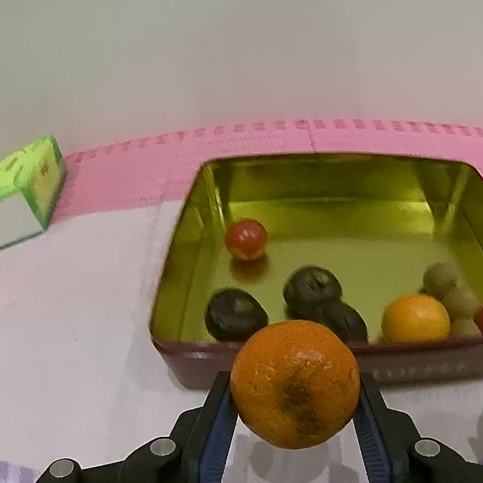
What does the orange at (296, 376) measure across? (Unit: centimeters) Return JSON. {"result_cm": 4.0}
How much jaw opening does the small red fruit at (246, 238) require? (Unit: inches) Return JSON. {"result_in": 1.2}
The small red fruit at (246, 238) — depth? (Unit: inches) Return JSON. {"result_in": 9.6}
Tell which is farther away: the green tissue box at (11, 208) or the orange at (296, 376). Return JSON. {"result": "green tissue box"}
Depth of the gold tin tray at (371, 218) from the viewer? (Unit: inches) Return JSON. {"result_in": 11.5}
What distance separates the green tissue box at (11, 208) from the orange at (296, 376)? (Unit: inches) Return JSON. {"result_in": 14.0}
